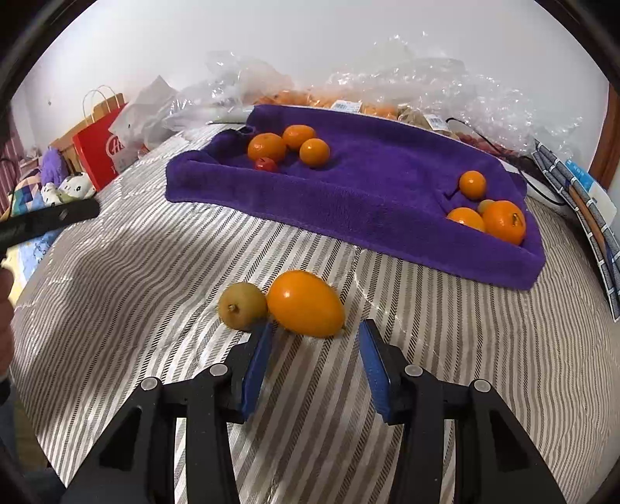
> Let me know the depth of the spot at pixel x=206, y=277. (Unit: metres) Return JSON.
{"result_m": 0.153}
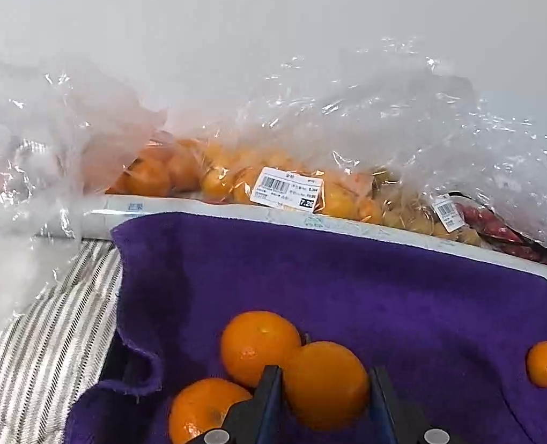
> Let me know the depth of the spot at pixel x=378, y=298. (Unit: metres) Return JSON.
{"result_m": 0.216}
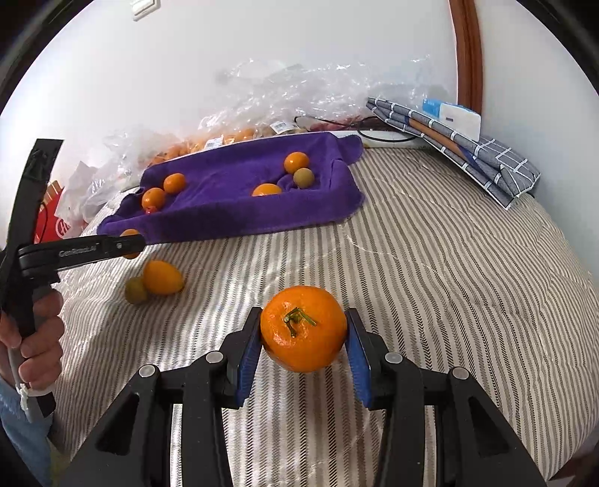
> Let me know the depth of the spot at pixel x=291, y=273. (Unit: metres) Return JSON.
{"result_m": 0.187}
